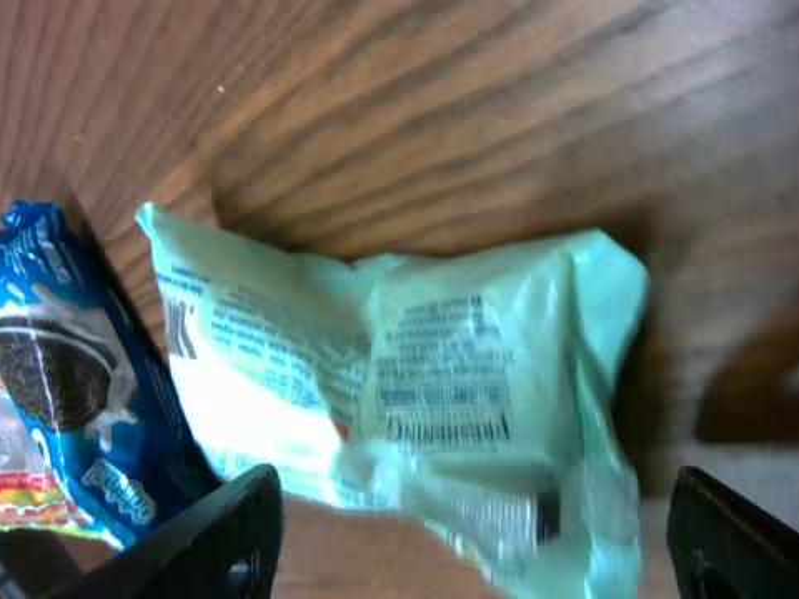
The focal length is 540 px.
The gripper's remaining advance to be level with the blue Oreo pack is 0.092 meters.
To reach the blue Oreo pack, the hand has to go left.
